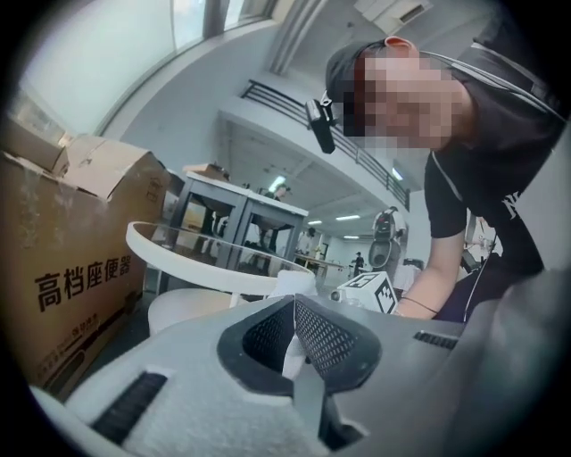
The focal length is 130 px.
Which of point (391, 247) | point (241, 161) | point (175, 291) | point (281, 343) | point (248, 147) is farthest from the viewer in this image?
point (241, 161)

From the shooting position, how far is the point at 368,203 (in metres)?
3.74

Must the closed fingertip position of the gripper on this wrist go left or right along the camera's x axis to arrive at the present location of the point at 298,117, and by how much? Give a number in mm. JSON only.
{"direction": "right", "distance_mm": 192}

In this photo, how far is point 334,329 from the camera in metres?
0.06

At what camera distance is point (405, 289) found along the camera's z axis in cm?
147.2

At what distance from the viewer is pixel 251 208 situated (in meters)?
0.79

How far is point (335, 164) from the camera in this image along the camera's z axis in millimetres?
2551

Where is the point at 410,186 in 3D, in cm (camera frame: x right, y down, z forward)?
(505.1, -173.8, 436.8)

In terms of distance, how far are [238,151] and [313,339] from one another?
158.70 inches

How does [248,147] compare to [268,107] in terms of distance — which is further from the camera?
[248,147]

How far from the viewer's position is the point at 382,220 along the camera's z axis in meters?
1.83

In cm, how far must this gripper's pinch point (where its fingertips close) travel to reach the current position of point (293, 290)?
4.5

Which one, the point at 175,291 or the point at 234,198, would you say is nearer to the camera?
the point at 175,291

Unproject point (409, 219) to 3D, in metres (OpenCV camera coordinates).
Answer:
(4.309, -0.343, 3.884)

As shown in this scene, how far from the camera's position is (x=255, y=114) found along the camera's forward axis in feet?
6.31

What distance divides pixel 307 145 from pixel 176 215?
2.44m

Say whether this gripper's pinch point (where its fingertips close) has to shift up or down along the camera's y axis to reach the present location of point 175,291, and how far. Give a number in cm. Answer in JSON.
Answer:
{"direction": "down", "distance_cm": 21.0}

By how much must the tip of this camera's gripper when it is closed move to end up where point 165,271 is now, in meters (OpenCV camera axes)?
(-0.180, 0.007, 0.034)

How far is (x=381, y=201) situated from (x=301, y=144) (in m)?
2.58

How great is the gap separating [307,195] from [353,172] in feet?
6.77

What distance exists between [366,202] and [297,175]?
2.21 meters

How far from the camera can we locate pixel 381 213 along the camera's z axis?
6.254ft

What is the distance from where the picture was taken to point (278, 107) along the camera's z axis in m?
2.29

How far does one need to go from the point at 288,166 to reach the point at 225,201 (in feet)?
10.03

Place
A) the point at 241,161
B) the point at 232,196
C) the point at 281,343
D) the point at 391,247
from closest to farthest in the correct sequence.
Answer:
1. the point at 281,343
2. the point at 232,196
3. the point at 391,247
4. the point at 241,161

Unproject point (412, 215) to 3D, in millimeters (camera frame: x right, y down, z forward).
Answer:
(4385, -468, 3816)

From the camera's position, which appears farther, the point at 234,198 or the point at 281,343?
the point at 234,198
